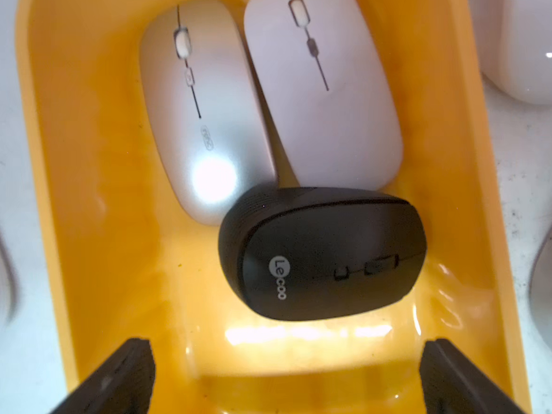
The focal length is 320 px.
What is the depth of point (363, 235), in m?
0.14
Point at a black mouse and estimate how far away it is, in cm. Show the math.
Pixel: (321, 253)
Opposite edges: (218, 249), (424, 260)
Size in the image = √((424 − 218)² + (260 − 249)²) = 206 px
True size ≈ 9.7 cm
Distance from the camera = focal length × true size / size in the image = 320 × 9.7 / 206 = 15.1 cm
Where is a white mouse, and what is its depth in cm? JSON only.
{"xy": [321, 81], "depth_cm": 15.5}
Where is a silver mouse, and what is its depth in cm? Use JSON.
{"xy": [198, 105], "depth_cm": 15.6}
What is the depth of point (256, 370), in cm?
18.0
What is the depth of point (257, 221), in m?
0.14
